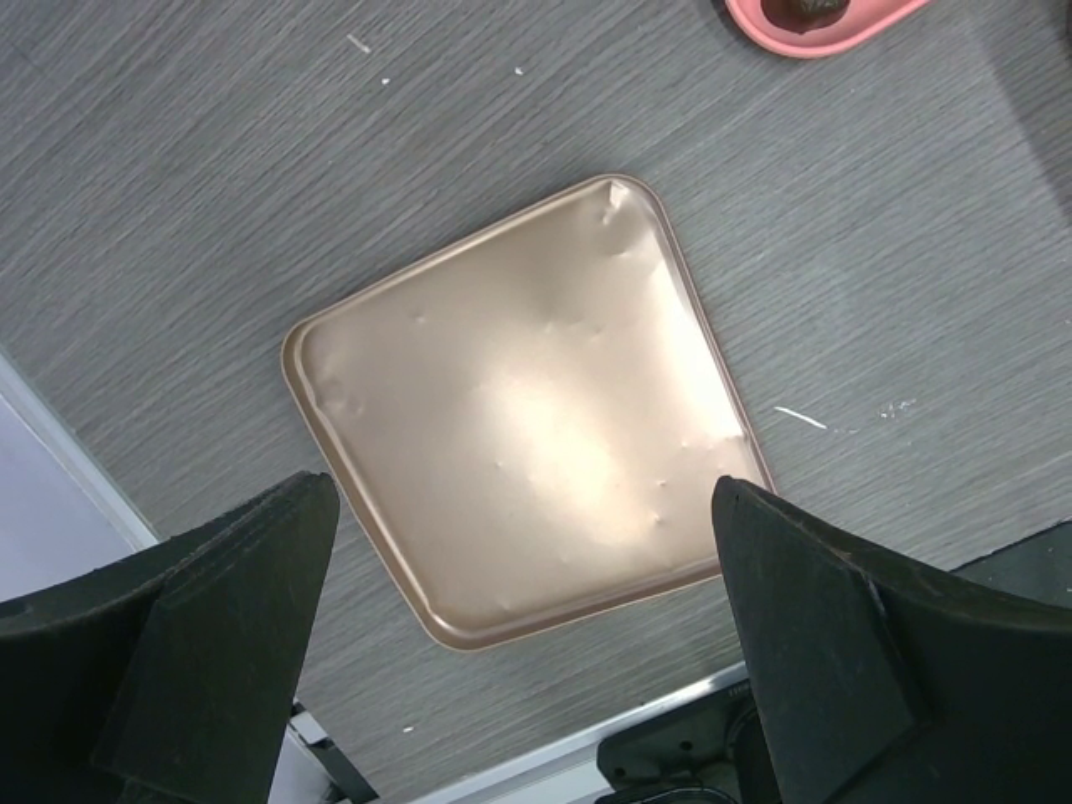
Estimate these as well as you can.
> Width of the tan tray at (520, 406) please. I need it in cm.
Looks like 18.9 centimeters.
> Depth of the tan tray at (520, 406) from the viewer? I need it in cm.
It's roughly 30.3 centimeters from the lens.
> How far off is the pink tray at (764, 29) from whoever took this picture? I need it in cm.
That's 23.9 centimeters.
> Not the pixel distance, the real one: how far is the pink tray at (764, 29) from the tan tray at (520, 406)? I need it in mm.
approx 177 millimeters
